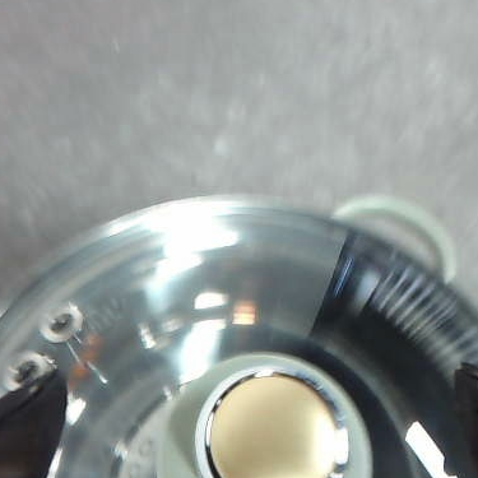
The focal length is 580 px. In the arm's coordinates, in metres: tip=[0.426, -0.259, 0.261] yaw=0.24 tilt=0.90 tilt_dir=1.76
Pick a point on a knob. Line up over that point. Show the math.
Knob: pixel (272, 444)
Going straight down, the gripper lands at: (252, 440)
Gap right in the image ≈ 0.006 m
Gap up in the image ≈ 0.000 m
Image right, in the arm's axes = (cos(yaw), sin(yaw)) = (cos(0.24), sin(0.24)) = (0.971, 0.238)
Image up, in the arm's axes = (-sin(yaw), cos(yaw)) = (-0.238, 0.971)
Move = gap right * image right + gap up * image up = 0.006 * (0.971, 0.238) + 0.000 * (-0.238, 0.971) = (0.006, 0.001) m
Target = tip + move = (0.426, -0.259) + (0.006, 0.001) = (0.432, -0.258) m
Length of the move = sqrt(0.006^2 + 0.001^2) = 0.006 m
Lined up already (within 0.02 m)? 0.006 < 0.02, so yes
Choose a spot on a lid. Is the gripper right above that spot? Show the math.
Lid: pixel (227, 255)
Going straight down, the gripper lands at: (252, 440)
Gap right in the image ≈ -0.009 m
Gap up in the image ≈ 0.104 m
Image right, in the arm's axes = (cos(yaw), sin(yaw)) = (cos(0.24), sin(0.24)) = (0.971, 0.238)
Image up, in the arm's axes = (-sin(yaw), cos(yaw)) = (-0.238, 0.971)
Move = gap right * image right + gap up * image up = -0.009 * (0.971, 0.238) + 0.104 * (-0.238, 0.971) = (-0.033, 0.099) m
Target = tip + move = (0.426, -0.259) + (-0.033, 0.099) = (0.393, -0.160) m
Length of the move = sqrt((-0.033)^2 + 0.099^2) = 0.104 m
Lined up (within 0.02 m)? 0.104 >= 0.02, so no
